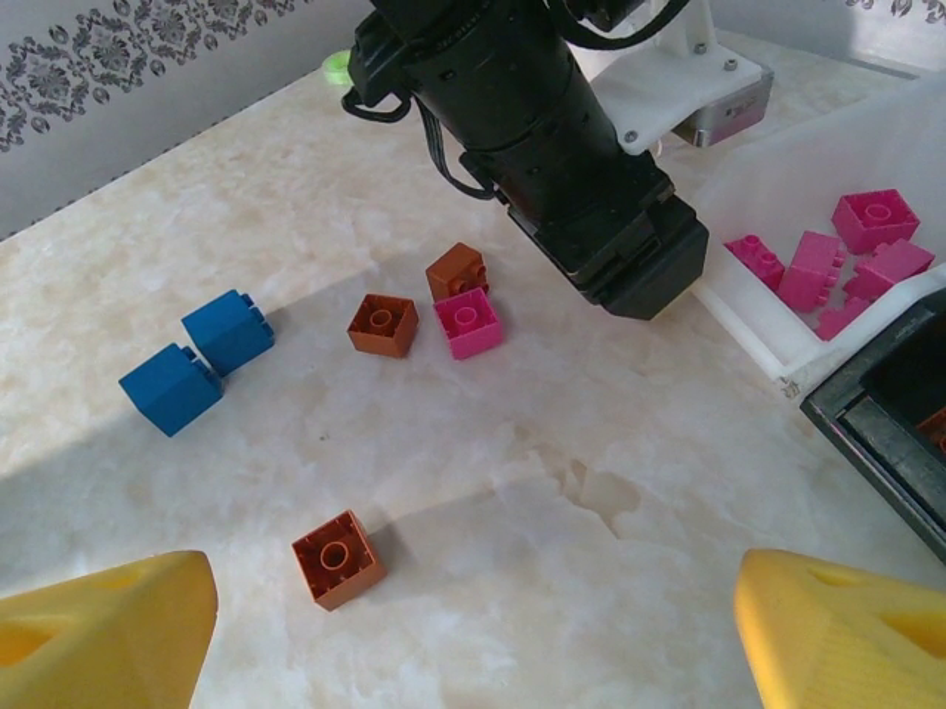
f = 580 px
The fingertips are 182 mm off the table.
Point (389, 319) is 21 mm above the table.
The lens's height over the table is 278 mm.
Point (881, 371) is 51 mm above the table.
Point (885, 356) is 60 mm above the table.
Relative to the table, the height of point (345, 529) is 17 mm.
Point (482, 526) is 0 mm above the table.
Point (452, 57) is 187 mm above the table.
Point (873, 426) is 41 mm above the table.
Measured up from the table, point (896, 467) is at 36 mm.
